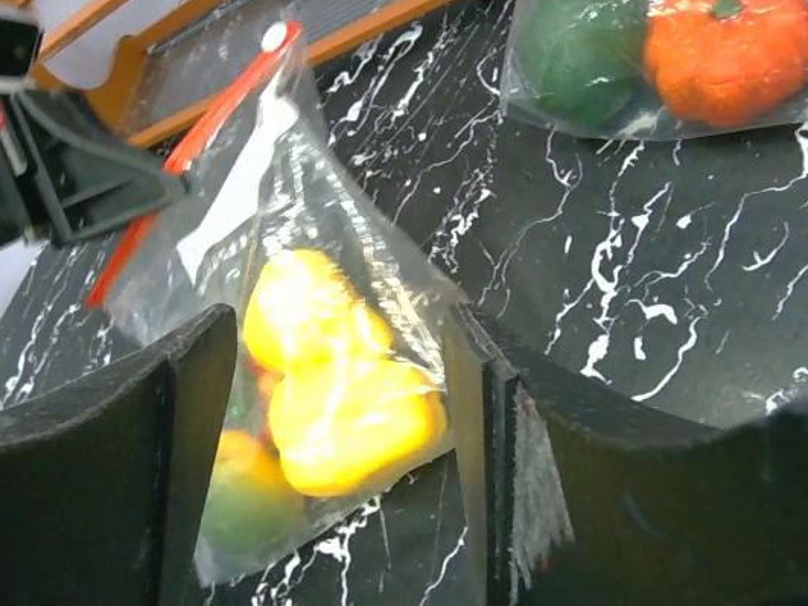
Q: Would you need to subtract from the bag @ (687, 3)'s x-coordinate to reach the centre's x?
A: yes
Q: In a per-half count of items, which half's total, right or left, does the bag @ (687, 3) not add to?
A: left
